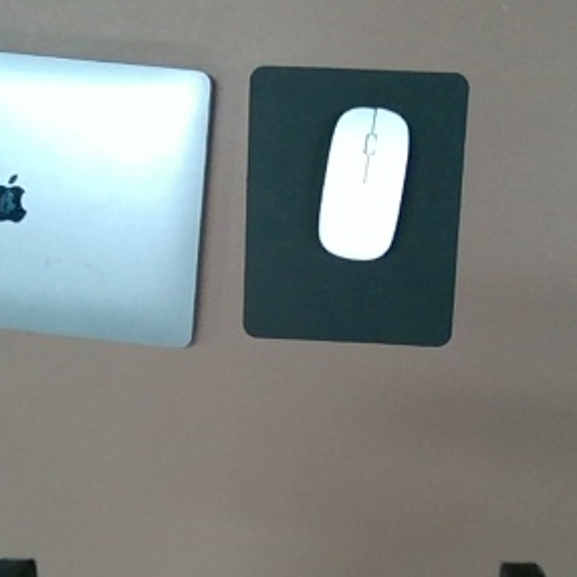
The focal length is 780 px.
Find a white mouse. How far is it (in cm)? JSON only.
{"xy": [362, 196], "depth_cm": 58.5}
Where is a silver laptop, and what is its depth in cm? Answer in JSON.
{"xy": [3, 188], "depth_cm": 60.2}
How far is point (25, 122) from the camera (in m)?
0.593
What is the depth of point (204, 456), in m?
0.640
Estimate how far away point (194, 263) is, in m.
0.607
